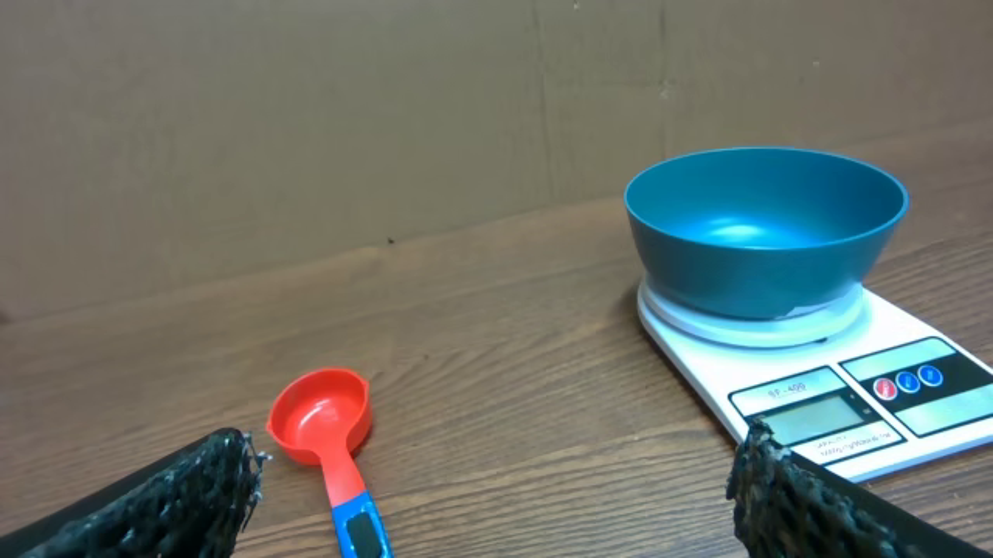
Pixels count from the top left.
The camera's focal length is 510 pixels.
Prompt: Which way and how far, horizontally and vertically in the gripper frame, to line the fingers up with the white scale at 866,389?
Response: 0.208 m right and 0.107 m down.

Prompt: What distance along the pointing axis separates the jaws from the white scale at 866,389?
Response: Approximately 0.156 m.

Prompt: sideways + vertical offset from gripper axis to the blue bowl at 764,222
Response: 0.213 m right and 0.063 m down.

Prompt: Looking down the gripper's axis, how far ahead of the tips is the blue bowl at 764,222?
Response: Approximately 0.311 m.

